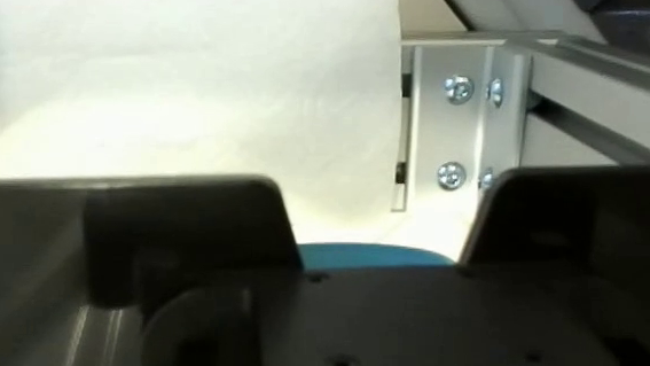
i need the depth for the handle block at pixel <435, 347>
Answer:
Around 5.4 inches.
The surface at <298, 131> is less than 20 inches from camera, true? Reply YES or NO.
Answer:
YES.
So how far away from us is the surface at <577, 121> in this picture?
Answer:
Around 12.3 inches.
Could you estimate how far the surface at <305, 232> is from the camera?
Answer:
Around 15.3 inches.
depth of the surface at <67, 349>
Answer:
Around 6.5 inches.
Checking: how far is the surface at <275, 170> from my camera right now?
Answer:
Around 14.8 inches.
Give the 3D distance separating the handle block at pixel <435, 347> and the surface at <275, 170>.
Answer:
Around 9.6 inches.
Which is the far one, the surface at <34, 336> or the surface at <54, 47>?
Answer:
The surface at <54, 47>.
